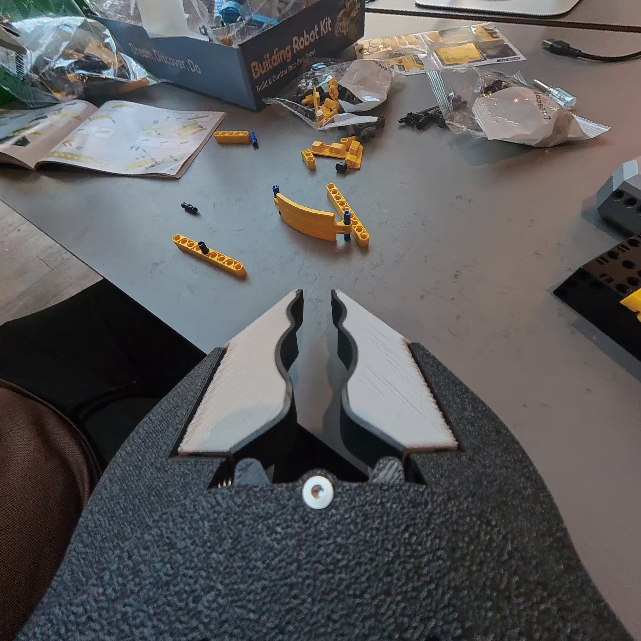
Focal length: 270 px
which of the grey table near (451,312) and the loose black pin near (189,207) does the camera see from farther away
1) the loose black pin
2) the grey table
1) the loose black pin
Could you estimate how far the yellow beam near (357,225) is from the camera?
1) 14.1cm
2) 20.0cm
2) 20.0cm
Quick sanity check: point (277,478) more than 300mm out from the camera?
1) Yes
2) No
2) No
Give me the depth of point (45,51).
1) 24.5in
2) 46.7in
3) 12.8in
3) 12.8in
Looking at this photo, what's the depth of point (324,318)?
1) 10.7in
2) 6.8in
2) 6.8in
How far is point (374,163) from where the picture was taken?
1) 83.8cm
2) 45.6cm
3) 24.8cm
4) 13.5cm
3) 24.8cm
